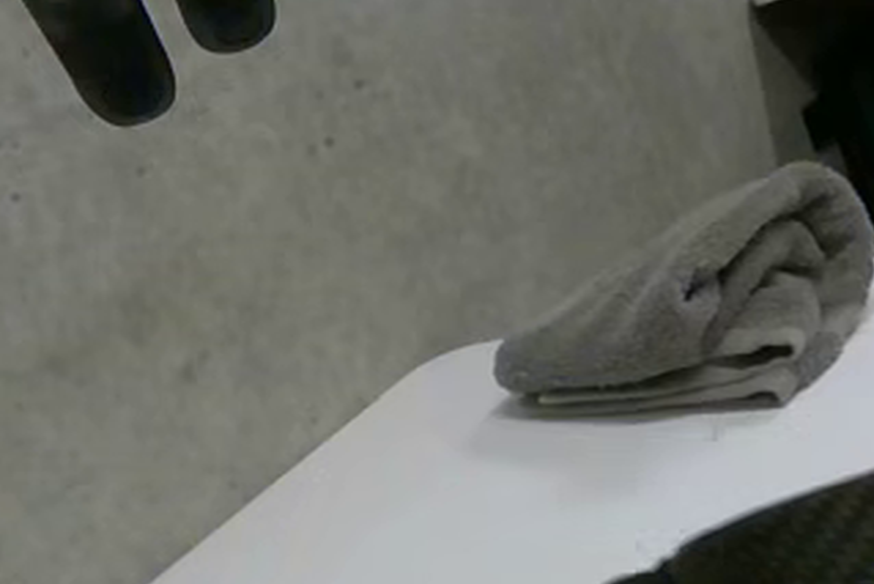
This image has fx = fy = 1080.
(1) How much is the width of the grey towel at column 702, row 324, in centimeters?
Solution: Something like 10.4 centimeters.
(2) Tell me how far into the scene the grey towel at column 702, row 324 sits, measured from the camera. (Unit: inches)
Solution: Depth: 22.6 inches.
